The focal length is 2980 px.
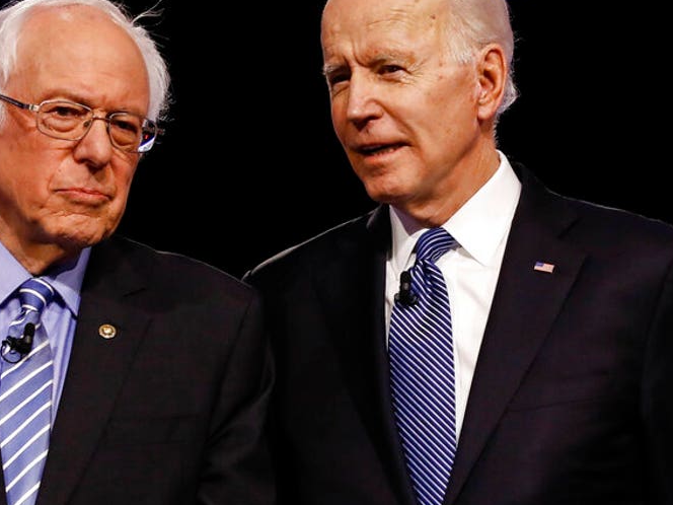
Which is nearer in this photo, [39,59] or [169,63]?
[39,59]

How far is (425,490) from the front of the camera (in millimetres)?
5165

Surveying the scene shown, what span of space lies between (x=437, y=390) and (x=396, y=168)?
0.43m

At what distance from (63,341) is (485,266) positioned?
83cm

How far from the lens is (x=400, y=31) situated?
17.8 ft

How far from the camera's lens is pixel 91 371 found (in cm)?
500

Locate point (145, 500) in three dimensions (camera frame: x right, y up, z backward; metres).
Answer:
(-0.32, -0.41, -4.92)

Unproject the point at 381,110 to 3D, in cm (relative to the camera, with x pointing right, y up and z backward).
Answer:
(8, 26, -541)

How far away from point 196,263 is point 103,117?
45 cm

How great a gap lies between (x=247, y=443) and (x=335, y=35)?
85 centimetres

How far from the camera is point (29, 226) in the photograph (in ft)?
17.0

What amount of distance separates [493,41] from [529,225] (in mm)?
377

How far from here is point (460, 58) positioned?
18.1 ft

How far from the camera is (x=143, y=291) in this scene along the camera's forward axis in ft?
17.4

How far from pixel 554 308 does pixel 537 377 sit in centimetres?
15

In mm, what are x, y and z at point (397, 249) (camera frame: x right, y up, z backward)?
(117, 5, -5695)

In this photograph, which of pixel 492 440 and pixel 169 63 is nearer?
pixel 492 440

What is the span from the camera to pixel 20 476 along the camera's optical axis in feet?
15.8

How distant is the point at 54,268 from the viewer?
527 centimetres

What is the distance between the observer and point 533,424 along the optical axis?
5.10m
